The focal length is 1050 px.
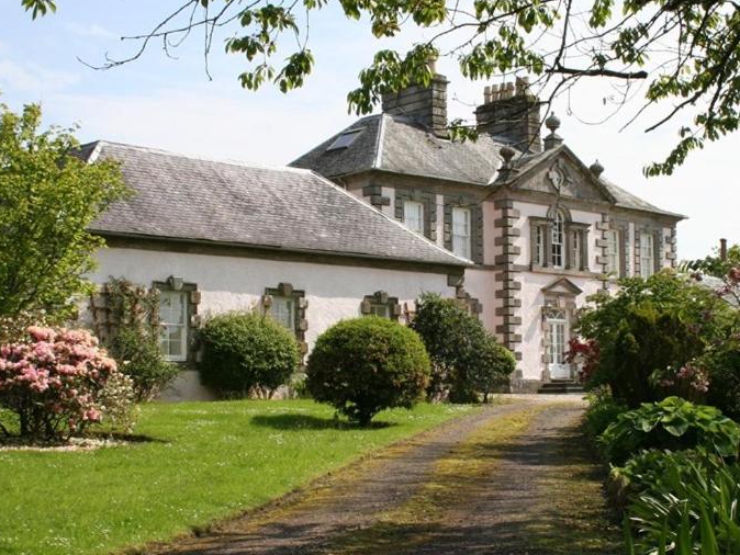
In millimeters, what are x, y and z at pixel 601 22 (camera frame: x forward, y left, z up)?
(9597, -2133, 2358)

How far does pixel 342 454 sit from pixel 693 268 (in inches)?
219

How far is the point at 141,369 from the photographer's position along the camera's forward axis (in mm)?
22747

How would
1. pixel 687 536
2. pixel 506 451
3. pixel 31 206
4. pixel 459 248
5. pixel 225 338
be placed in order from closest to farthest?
pixel 687 536 < pixel 506 451 < pixel 31 206 < pixel 225 338 < pixel 459 248

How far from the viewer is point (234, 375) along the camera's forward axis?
79.0 ft

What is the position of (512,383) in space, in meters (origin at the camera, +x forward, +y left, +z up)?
(33.96, -4.62, -3.44)

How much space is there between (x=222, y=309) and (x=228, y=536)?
16.5 m

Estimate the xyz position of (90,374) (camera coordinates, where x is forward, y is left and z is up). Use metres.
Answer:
(15.22, 3.95, -1.38)

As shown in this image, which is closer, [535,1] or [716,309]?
[535,1]

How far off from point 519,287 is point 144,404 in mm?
16323

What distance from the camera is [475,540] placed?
7690mm

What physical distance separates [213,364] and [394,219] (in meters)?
9.55

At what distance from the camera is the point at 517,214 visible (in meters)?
34.9

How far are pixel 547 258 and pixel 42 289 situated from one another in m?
22.2

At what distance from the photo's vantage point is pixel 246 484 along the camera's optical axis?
11.1 metres

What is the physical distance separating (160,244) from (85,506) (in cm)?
1436

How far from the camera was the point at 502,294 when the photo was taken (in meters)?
34.8

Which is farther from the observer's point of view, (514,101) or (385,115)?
(385,115)

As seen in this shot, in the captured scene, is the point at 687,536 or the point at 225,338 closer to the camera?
the point at 687,536

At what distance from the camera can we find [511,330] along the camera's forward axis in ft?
113

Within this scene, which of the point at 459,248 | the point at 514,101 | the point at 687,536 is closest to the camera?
the point at 687,536

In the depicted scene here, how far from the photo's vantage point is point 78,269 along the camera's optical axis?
58.5 feet

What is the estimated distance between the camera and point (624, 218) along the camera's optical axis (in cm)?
4115
